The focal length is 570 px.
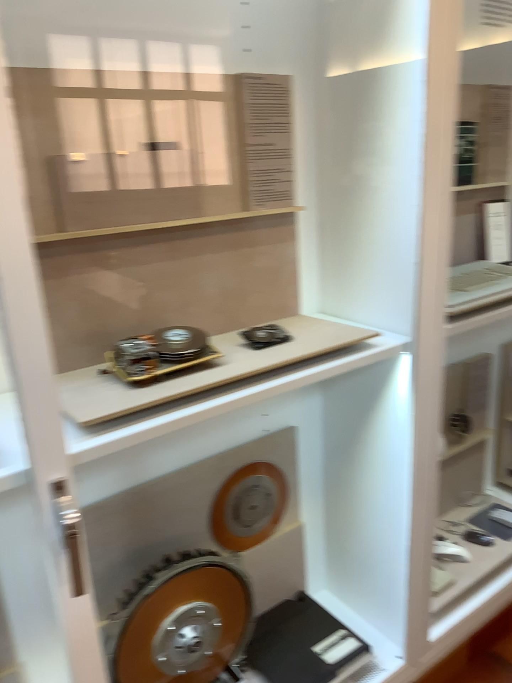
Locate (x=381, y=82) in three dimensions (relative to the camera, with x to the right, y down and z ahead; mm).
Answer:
(296, -587, 1330)

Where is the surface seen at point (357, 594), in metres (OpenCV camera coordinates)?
(0.32, 0.81, 1.76)

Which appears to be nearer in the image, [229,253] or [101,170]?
[101,170]

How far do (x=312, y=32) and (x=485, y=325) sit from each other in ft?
2.95

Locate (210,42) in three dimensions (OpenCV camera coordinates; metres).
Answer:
(-0.10, -0.65, 1.27)

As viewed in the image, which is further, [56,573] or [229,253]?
[229,253]

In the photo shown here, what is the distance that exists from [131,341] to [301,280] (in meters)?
0.58

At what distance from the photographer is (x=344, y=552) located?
1.80 m

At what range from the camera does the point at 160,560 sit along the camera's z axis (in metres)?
1.50

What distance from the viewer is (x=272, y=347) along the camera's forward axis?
1.27 meters

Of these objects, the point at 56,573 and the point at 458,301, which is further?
the point at 458,301

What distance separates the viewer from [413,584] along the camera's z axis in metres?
1.56

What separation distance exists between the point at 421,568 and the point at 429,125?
114 centimetres

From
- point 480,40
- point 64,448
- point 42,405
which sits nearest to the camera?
point 42,405

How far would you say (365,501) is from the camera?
1.65 metres

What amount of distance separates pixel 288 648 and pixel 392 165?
132 centimetres

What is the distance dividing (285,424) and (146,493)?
0.45m

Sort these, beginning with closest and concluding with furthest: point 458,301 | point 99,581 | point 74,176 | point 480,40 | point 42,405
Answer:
point 42,405 → point 74,176 → point 99,581 → point 458,301 → point 480,40

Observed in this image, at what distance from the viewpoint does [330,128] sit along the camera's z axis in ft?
4.75

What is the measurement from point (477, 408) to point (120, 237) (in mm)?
1482

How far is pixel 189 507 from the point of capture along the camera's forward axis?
1.53 meters

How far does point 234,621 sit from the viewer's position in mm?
1467

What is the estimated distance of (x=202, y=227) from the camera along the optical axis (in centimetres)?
136
